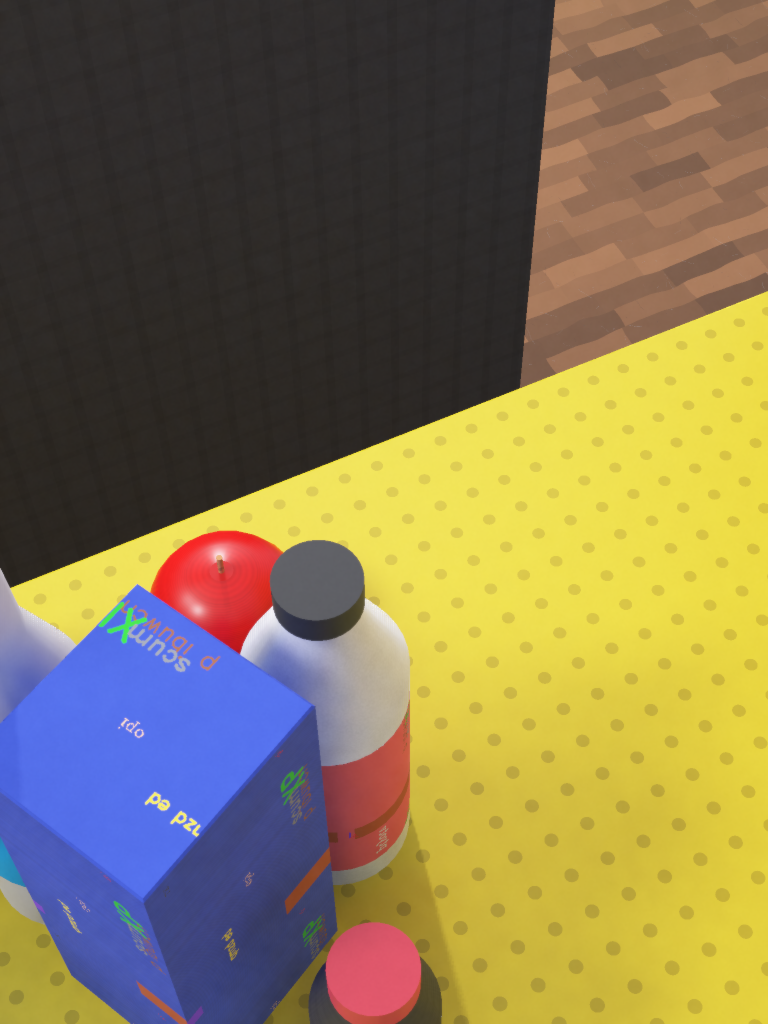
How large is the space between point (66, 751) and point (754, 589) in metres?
0.361

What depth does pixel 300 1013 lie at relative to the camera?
0.630m

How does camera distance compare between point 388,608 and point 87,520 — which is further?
point 87,520

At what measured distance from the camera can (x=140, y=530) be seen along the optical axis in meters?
1.242

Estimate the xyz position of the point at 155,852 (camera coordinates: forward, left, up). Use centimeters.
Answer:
(46.4, 6.4, -9.6)

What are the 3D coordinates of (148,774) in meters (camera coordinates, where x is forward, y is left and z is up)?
(0.477, 0.068, -0.076)

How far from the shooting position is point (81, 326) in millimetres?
1043

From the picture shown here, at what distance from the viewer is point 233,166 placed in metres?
0.995

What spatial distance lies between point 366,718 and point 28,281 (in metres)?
0.530

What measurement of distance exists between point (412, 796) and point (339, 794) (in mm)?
97

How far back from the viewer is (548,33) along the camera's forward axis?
102.8cm

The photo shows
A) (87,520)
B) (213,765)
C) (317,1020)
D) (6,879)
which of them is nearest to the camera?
(213,765)

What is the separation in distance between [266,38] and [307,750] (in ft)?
1.793

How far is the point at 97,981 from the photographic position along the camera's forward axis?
1.991 feet

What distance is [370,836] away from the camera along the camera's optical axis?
62.7cm

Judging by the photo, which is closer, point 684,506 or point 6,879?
point 6,879

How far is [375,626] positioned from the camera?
0.548 meters
